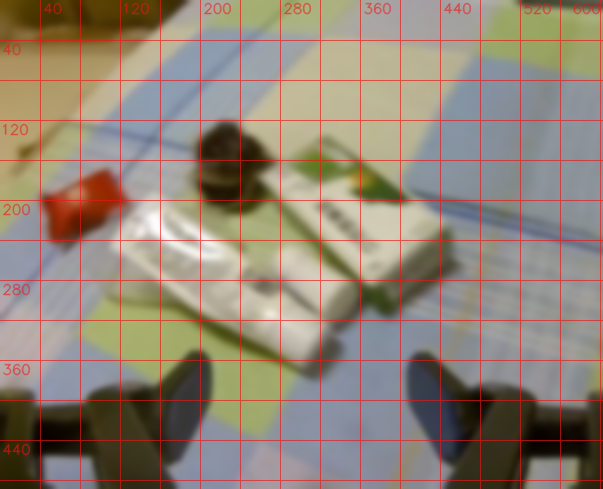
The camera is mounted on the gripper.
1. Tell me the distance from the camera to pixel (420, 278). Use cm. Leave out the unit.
28.1
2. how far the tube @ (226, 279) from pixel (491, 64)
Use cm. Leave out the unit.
28.3
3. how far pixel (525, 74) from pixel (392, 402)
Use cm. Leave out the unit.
28.5
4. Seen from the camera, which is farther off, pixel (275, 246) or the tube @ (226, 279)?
pixel (275, 246)
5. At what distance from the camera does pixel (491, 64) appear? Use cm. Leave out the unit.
39.3
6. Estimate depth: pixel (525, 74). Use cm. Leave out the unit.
37.8
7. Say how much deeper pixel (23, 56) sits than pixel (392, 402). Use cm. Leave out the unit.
101.2
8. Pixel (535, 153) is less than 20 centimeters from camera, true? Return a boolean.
False
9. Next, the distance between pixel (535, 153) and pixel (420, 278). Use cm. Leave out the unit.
13.1
